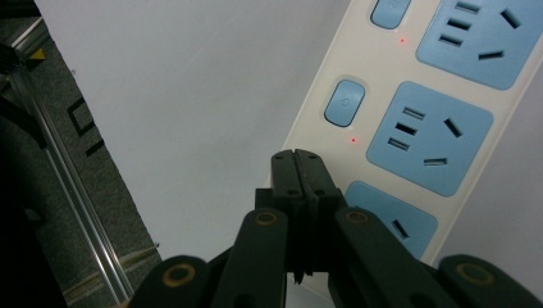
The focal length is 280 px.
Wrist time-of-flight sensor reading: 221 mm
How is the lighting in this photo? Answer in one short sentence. The white surface is evenly lit, while the floor area at the left is quite dark.
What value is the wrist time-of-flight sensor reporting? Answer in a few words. 221 mm
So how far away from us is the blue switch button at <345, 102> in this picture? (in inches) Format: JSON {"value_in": 4.4}
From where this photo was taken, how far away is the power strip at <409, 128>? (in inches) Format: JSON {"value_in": 4.1}
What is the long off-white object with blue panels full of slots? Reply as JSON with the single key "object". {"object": "power strip"}
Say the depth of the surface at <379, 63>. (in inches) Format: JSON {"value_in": 4.3}
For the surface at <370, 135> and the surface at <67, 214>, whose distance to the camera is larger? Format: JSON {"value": "surface at <67, 214>"}
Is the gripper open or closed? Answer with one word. Closed
